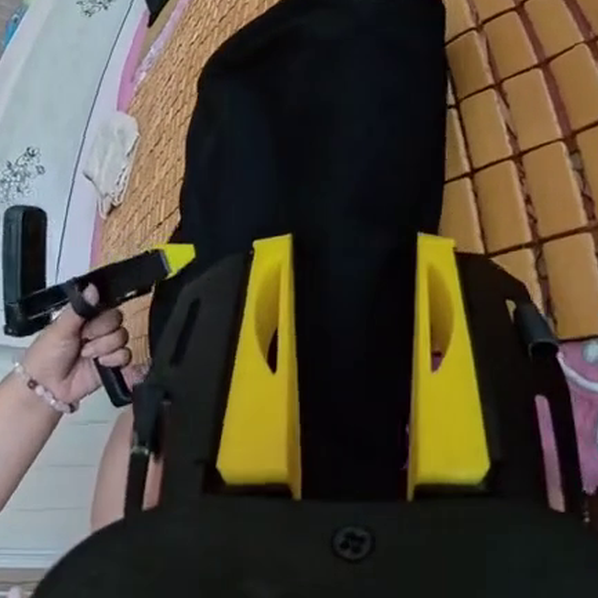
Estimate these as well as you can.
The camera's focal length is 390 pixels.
What's nearer the camera in this picture, point (x=187, y=555) or point (x=198, y=47)? point (x=187, y=555)
Tell which is farther away: point (x=571, y=126) or point (x=101, y=432). point (x=101, y=432)
In this image, which is closer: point (x=82, y=111) or point (x=450, y=90)? point (x=450, y=90)
what is distance of point (x=93, y=21) to the camera around 1298 millimeters
